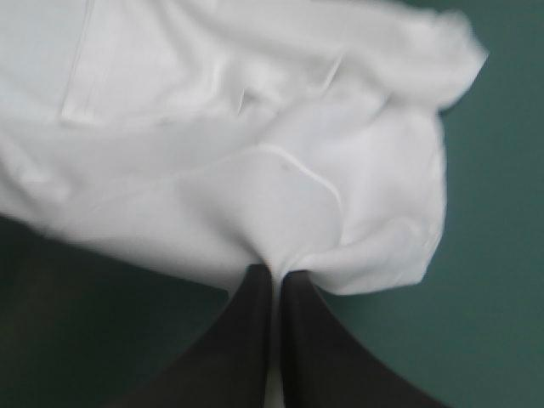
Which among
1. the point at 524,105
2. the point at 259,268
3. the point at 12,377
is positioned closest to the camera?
the point at 259,268

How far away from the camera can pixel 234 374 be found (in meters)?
0.068

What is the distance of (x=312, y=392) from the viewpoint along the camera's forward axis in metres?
0.063

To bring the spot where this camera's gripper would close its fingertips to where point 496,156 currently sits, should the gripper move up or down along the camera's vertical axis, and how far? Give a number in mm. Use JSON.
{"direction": "up", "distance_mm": 55}

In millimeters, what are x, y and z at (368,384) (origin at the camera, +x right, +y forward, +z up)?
(15, 65, -31)

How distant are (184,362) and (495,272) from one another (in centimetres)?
31.9

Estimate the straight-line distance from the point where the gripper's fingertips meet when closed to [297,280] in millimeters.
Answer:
19

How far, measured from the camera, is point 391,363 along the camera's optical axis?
30.3 centimetres

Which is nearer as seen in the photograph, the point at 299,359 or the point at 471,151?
the point at 299,359

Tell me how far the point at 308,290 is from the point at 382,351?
9.30 inches

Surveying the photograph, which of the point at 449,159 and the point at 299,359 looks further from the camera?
the point at 449,159

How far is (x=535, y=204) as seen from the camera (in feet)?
1.130

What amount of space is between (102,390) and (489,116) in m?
0.373

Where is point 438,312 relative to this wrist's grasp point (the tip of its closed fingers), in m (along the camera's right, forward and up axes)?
(0.123, 0.193, -0.063)

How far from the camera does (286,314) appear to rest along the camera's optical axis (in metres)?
0.094

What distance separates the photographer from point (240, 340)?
8.0 cm

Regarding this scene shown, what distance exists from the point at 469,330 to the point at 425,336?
3.4cm

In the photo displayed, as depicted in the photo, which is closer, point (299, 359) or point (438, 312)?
point (299, 359)

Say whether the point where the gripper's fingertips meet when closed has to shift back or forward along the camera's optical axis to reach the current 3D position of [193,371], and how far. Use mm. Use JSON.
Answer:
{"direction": "back", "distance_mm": 54}

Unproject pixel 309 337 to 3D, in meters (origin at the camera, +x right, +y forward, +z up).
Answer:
(0.007, 0.081, -0.030)

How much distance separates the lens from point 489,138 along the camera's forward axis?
1.192 ft

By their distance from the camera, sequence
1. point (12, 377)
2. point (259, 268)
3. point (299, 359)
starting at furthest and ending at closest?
point (12, 377) → point (259, 268) → point (299, 359)

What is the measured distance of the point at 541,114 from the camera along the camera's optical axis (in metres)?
0.369

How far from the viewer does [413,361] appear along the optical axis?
304 millimetres

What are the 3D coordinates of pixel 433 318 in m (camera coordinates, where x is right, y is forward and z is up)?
(0.121, 0.314, -0.099)

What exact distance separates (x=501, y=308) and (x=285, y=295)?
0.284 m
